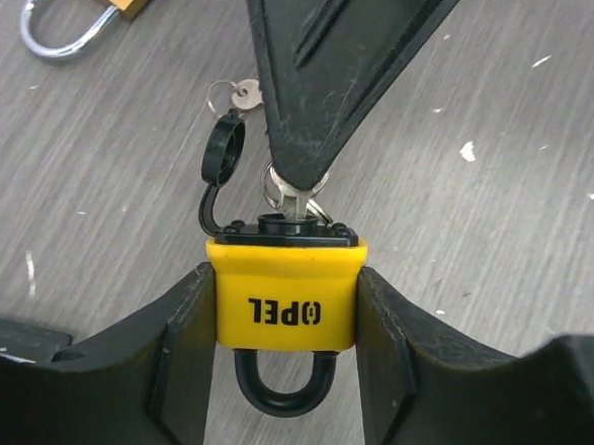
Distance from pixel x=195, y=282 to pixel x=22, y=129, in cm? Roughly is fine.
Approximately 20 cm.

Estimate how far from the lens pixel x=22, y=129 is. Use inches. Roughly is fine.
Approximately 10 in.

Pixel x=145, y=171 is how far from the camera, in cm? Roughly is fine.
Approximately 24 cm.

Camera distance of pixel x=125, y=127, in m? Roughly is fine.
Approximately 0.25 m.

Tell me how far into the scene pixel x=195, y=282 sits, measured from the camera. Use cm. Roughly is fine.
Approximately 12 cm.

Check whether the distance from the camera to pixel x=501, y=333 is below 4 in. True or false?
False.

